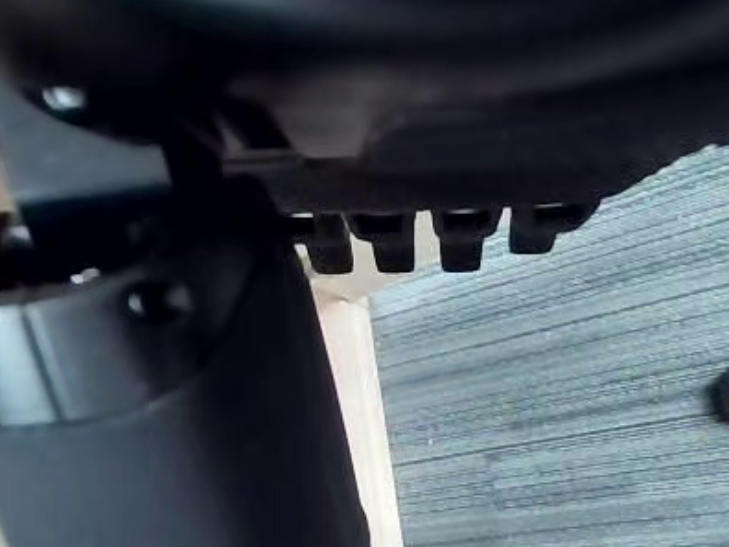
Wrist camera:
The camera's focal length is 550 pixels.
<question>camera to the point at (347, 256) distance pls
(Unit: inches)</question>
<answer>around 4.4 inches</answer>
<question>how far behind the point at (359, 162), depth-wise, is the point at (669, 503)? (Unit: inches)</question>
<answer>around 16.7 inches</answer>
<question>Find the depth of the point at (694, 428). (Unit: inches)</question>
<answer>around 19.4 inches</answer>
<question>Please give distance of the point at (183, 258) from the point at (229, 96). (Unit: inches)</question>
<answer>around 0.6 inches</answer>
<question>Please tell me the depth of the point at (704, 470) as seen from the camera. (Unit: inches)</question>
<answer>around 18.9 inches</answer>
